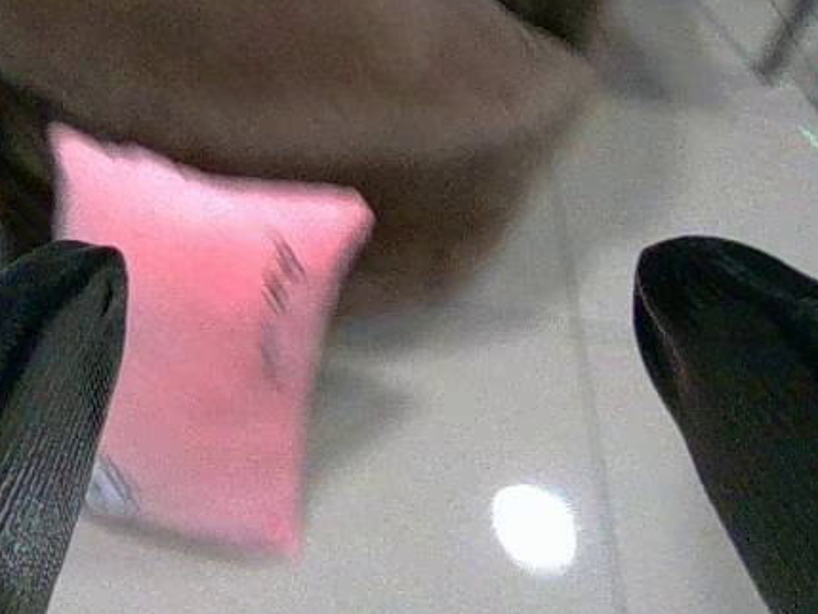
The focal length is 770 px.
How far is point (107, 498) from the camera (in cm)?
74.9
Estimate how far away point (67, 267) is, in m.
0.088
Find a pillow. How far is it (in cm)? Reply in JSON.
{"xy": [235, 262], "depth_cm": 64.5}
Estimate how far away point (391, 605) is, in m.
0.764
